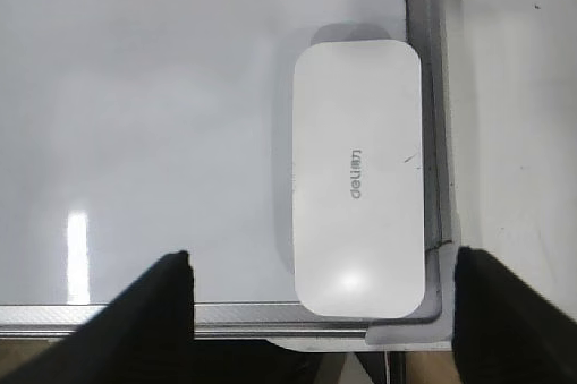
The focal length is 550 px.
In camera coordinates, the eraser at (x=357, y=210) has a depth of 266mm.
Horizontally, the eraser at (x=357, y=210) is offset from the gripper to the right.
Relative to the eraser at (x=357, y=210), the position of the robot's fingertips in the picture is lower.
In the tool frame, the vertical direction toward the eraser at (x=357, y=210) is down.
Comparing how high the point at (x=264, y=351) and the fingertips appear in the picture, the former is lower.
